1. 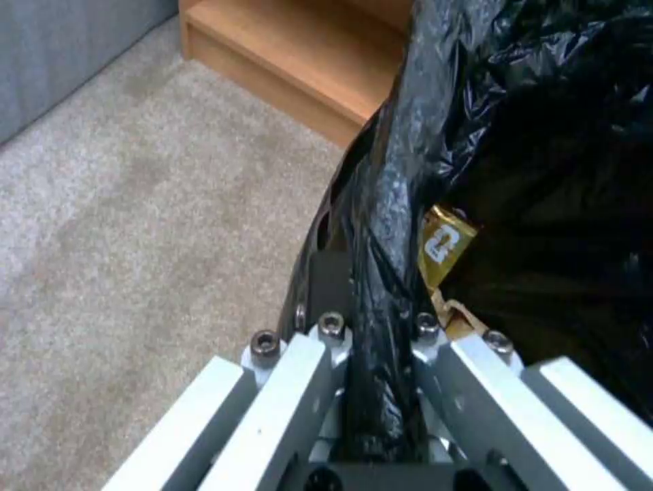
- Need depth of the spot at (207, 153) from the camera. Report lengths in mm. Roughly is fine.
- 518 millimeters
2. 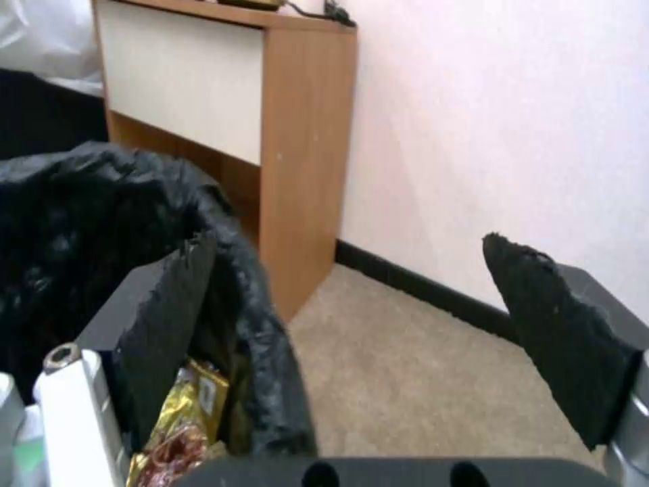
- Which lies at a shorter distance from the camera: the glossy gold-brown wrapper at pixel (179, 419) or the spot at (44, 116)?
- the glossy gold-brown wrapper at pixel (179, 419)
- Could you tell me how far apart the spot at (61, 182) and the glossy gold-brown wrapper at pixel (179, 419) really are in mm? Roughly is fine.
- 224 millimeters
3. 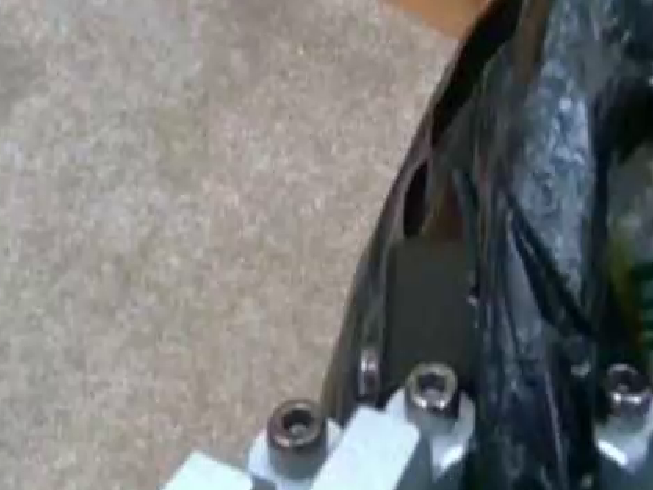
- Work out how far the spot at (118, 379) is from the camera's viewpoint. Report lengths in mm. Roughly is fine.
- 402 millimeters
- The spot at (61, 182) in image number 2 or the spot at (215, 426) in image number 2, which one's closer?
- the spot at (61, 182) in image number 2
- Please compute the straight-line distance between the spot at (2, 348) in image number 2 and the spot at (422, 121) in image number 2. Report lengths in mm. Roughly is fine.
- 695 millimeters
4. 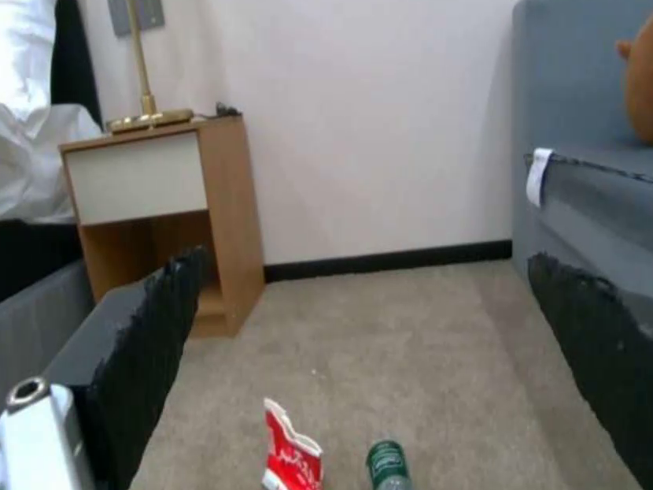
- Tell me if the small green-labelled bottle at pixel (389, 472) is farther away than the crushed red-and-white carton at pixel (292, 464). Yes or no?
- no
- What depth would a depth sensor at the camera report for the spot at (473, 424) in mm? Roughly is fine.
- 665 millimeters
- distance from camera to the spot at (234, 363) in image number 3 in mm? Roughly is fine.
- 414 millimeters
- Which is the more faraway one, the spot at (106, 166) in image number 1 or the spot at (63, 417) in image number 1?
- the spot at (106, 166) in image number 1
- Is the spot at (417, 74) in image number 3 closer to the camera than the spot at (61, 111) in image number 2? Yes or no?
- yes
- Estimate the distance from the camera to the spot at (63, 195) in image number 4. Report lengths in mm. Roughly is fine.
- 1082 millimeters
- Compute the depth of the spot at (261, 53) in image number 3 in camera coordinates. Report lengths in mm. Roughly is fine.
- 535 millimeters
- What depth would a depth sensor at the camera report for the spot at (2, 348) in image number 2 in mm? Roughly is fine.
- 232 millimeters
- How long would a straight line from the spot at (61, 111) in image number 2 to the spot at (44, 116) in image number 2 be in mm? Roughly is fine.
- 30 millimeters
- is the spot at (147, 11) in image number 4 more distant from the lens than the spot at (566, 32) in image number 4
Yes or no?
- yes
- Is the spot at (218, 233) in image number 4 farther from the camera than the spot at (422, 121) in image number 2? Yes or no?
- yes
